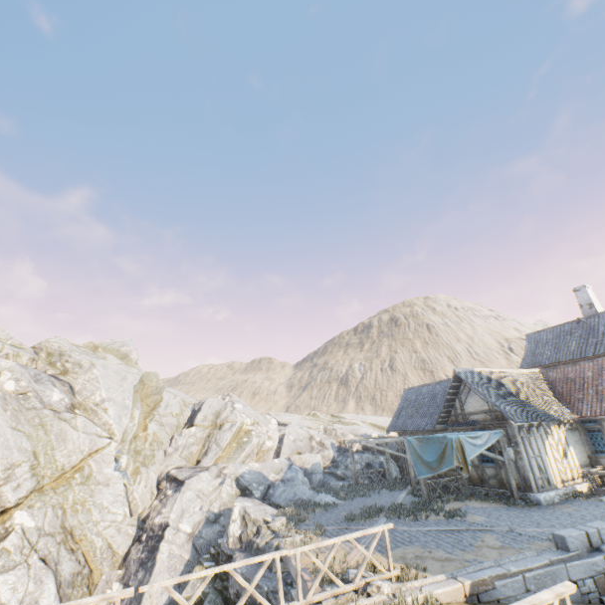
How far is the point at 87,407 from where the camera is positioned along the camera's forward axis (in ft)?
65.6

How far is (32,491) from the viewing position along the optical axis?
14.9 meters

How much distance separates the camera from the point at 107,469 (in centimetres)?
1787

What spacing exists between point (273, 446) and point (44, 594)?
14.3 metres

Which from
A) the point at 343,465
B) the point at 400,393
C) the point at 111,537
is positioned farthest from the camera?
the point at 400,393

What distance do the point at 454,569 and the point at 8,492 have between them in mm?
18253

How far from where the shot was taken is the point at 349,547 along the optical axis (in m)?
10.9

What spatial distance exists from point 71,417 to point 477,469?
75.0 feet

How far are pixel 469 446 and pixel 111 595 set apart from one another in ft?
46.3

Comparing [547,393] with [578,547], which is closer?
[578,547]

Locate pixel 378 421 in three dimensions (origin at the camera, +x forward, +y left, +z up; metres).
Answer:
(40.18, -9.61, -15.18)

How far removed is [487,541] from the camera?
34.1 feet

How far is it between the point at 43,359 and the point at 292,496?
1903 centimetres

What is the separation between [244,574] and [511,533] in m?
9.73

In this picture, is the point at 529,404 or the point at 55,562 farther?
the point at 529,404

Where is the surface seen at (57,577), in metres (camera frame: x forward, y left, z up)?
(13.62, 10.73, -12.06)

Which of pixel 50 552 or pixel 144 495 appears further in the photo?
pixel 144 495

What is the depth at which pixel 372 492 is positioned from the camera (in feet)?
65.2

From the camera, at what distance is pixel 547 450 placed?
51.8 feet

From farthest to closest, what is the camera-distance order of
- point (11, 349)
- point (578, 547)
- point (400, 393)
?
point (400, 393)
point (11, 349)
point (578, 547)

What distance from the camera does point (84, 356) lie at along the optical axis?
74.1 feet

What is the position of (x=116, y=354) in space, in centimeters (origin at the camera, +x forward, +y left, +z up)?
(2602, 1531, -439)

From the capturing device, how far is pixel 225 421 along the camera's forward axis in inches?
957
